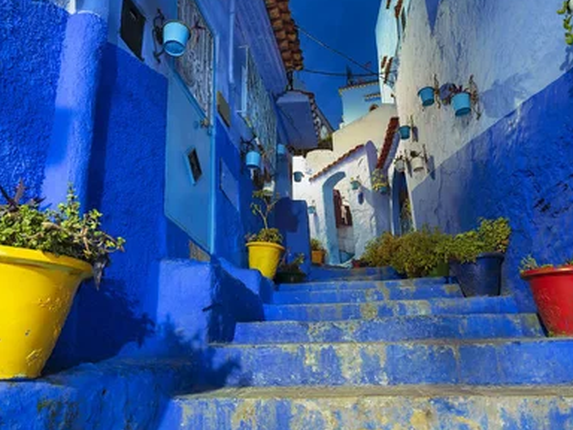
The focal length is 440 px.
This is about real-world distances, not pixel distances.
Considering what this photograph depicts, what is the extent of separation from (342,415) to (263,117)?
21.8 feet

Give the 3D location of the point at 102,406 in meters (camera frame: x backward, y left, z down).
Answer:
(-1.65, 0.72, 0.75)

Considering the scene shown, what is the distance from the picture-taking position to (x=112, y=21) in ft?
9.99

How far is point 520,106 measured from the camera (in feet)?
13.5

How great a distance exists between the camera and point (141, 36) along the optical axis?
3.41 metres

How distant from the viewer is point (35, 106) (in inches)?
93.1

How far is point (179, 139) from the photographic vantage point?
12.9 feet

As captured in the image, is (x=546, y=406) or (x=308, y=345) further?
(x=308, y=345)

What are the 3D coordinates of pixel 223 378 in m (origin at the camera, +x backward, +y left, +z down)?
(-2.59, 0.38, 0.99)

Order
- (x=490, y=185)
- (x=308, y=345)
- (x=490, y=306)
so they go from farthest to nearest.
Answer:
(x=490, y=185)
(x=490, y=306)
(x=308, y=345)

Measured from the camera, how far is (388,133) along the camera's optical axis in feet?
36.5

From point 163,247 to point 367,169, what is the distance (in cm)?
1274

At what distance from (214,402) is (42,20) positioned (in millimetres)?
2324

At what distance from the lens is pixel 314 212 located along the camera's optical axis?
1653cm

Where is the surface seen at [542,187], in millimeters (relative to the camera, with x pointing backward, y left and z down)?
(-3723, -2148, -228)

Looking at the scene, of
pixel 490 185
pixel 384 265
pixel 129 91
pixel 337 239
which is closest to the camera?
pixel 129 91

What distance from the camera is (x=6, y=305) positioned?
53.9 inches

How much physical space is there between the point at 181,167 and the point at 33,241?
2542mm

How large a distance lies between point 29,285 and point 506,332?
301cm

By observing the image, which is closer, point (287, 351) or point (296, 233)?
point (287, 351)

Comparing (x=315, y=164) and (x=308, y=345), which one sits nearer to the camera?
(x=308, y=345)

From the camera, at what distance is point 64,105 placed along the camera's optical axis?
249 cm

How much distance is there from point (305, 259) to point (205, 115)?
405 centimetres
